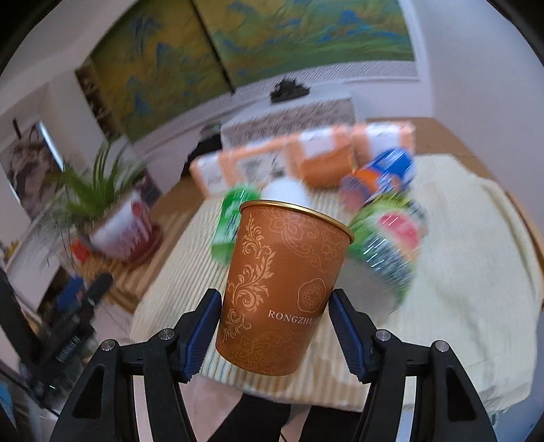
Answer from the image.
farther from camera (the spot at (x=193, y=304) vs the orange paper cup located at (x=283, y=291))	The spot at (x=193, y=304)
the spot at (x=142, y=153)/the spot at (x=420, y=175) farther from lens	The spot at (x=142, y=153)
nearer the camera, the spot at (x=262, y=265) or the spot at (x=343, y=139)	The spot at (x=262, y=265)
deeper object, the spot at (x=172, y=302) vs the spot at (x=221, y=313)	The spot at (x=172, y=302)
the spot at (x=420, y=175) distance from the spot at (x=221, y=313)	37.4 cm
